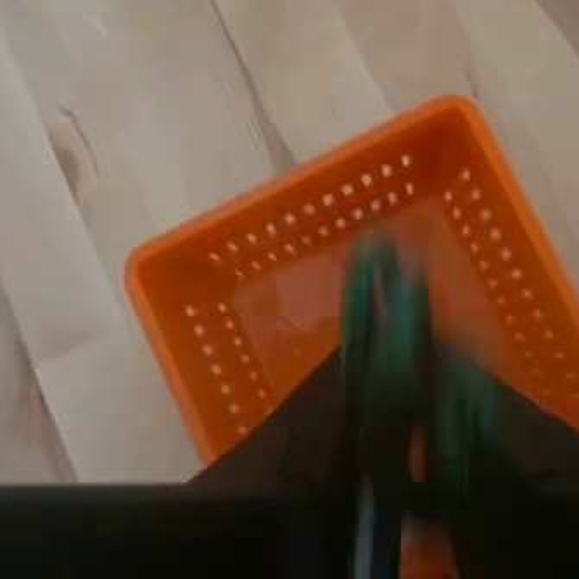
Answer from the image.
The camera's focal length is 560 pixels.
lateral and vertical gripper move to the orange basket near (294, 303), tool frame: left by 2.9 centimeters; down by 3.5 centimeters
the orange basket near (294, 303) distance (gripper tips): 11.9 centimeters
